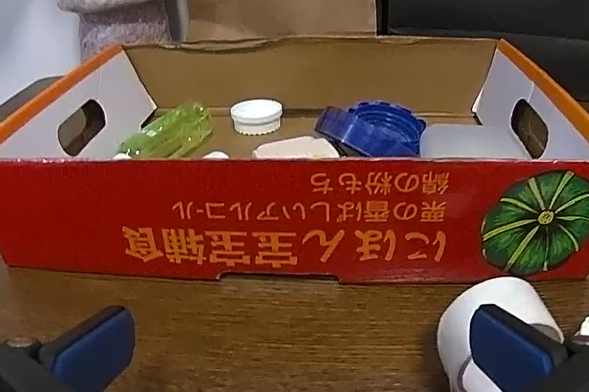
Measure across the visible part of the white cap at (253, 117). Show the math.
Real span ≈ 3.9 cm
Endpoints: (231, 117), (281, 117)
Span in pixels = 281 - 231 = 50 px
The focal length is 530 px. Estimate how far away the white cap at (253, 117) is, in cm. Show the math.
Distance = focal length × real span / span in pixels = 530 × 3.9 / 50 = 41.3 cm
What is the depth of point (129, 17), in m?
0.501
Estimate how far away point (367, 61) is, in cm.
42.4
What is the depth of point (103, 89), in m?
0.384
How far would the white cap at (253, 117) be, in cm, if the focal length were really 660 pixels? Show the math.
Distance = focal length × real span / span in pixels = 660 × 3.9 / 50 = 51.5 cm
